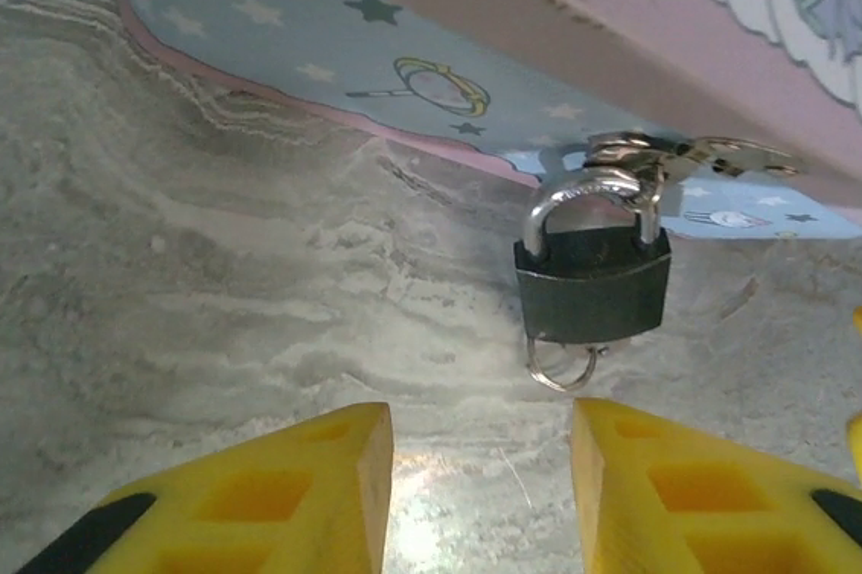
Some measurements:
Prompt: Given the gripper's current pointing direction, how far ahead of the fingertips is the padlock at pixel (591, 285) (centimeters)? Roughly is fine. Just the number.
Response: 3

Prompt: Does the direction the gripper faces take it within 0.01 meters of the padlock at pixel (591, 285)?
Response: no

